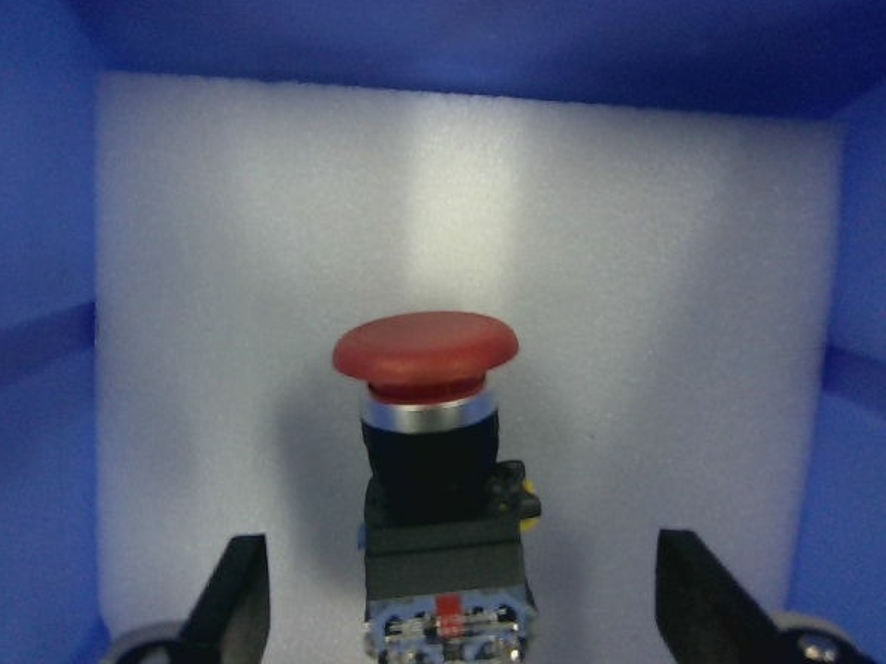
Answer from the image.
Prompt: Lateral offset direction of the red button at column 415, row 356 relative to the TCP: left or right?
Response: left

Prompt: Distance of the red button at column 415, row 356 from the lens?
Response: 5.5 inches

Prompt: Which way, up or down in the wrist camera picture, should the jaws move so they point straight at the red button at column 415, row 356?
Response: up

